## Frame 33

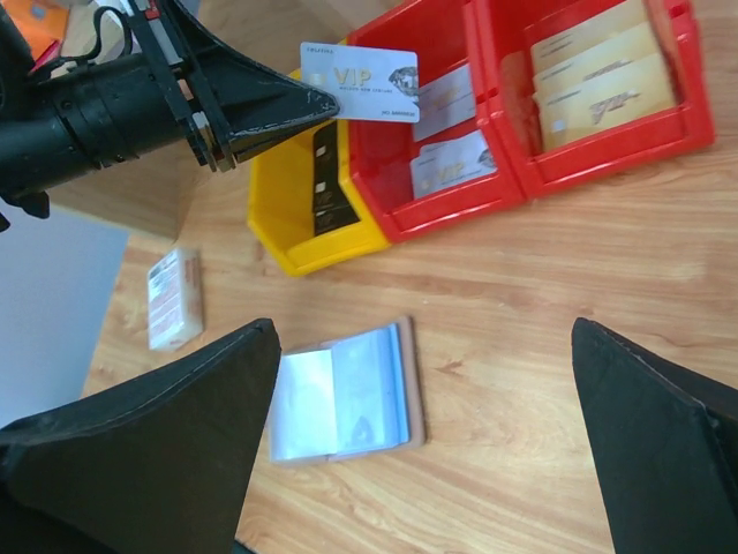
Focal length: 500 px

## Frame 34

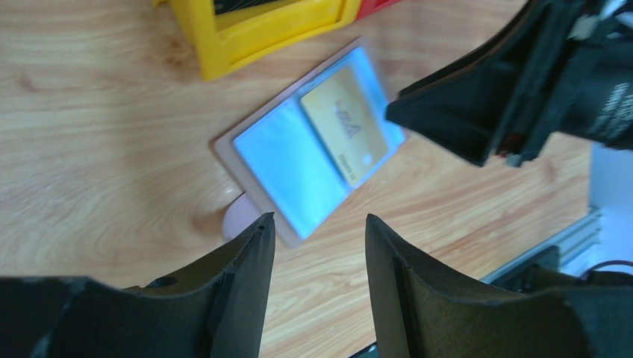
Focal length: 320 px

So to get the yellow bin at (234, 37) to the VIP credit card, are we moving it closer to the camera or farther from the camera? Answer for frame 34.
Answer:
Farther
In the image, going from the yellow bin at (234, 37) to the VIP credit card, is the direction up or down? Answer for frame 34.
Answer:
Down
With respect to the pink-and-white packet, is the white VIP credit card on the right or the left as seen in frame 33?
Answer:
Right
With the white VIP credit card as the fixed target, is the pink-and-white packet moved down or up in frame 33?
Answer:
Up
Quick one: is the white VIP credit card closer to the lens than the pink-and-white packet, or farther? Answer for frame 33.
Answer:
Closer
